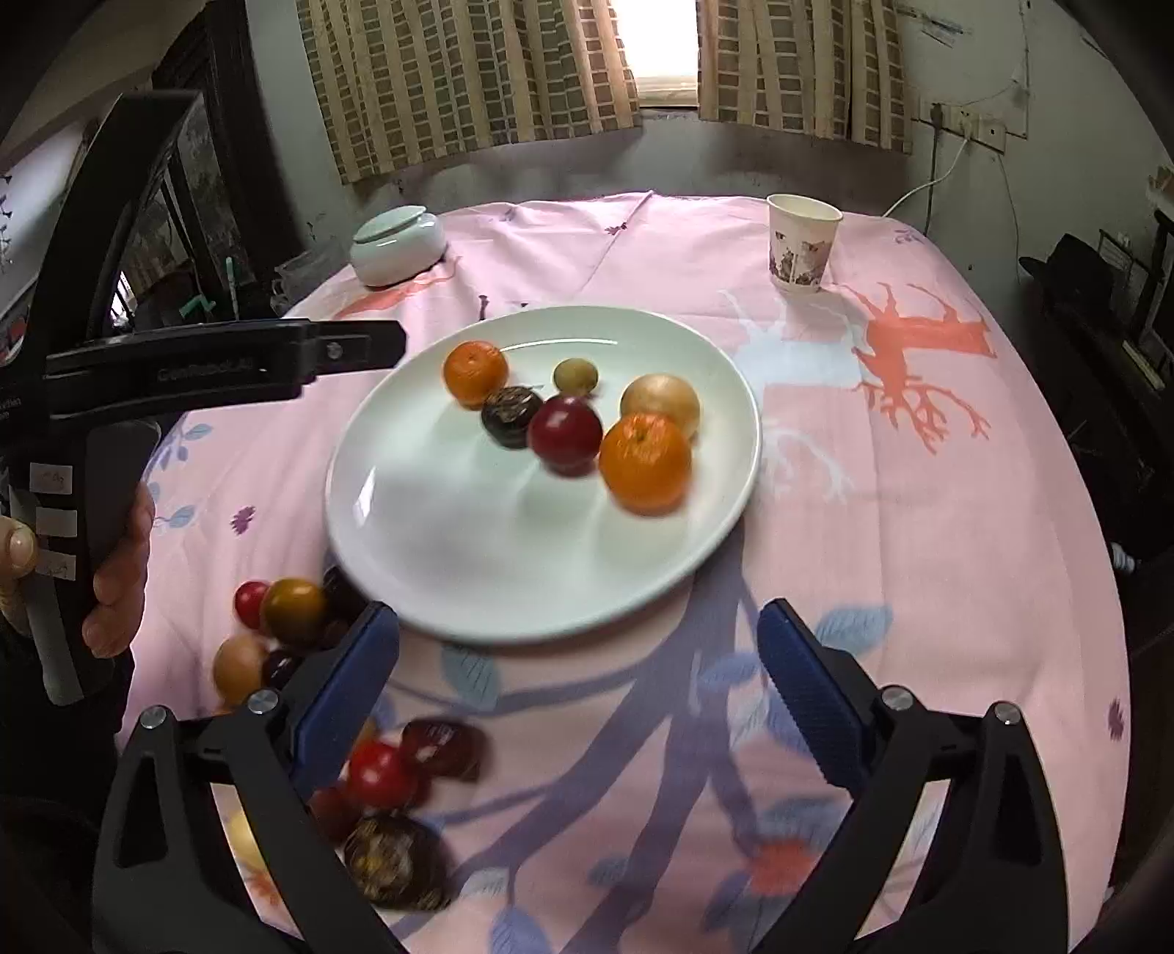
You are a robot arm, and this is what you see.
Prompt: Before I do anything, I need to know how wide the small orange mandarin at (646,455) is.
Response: Approximately 4.5 centimeters.

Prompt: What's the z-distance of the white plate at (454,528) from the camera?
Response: Roughly 24.3 centimeters from the viewpoint.

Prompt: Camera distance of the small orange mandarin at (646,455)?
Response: It's about 20.6 centimeters away.

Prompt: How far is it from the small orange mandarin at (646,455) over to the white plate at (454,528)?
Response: Straight line: 11.3 centimeters.

